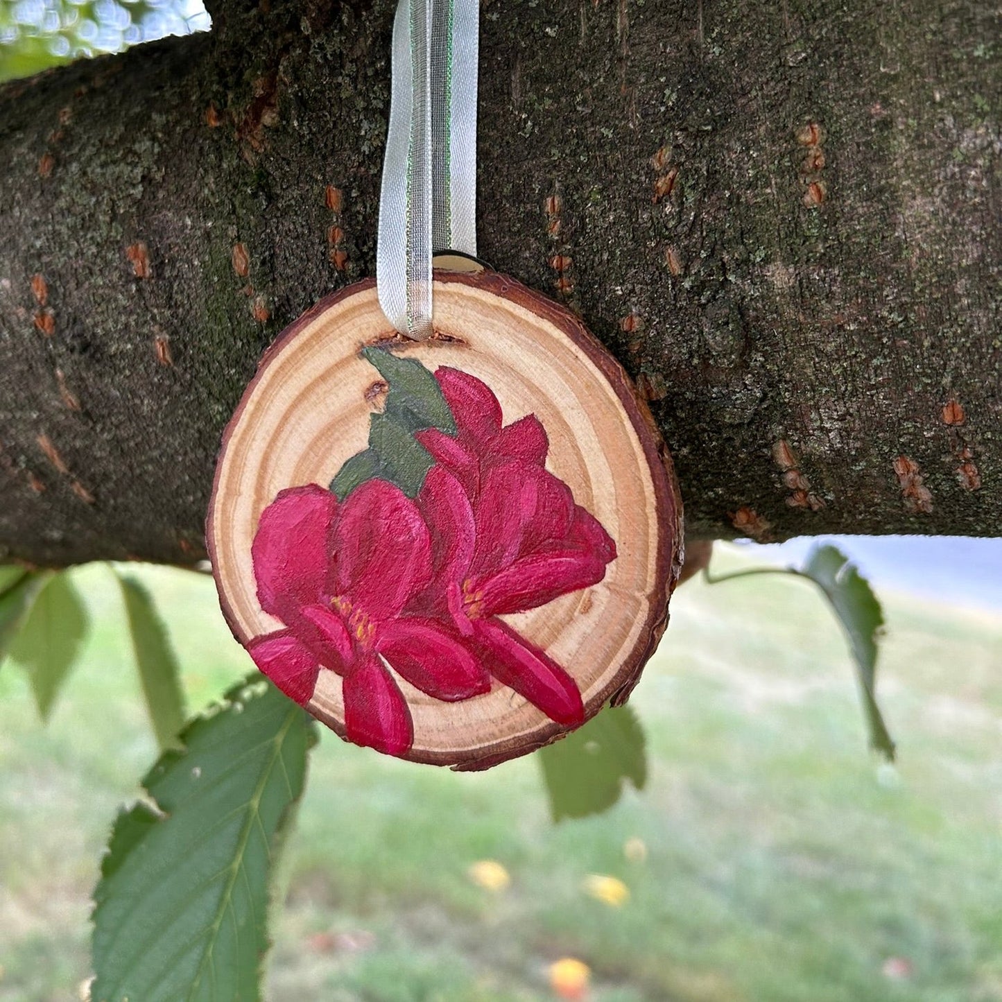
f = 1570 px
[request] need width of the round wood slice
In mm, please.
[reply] ~76 mm
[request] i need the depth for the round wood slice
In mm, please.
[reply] ~253 mm
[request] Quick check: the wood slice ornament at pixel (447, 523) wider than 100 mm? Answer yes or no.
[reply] no
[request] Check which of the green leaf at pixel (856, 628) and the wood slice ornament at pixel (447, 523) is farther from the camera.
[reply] the green leaf
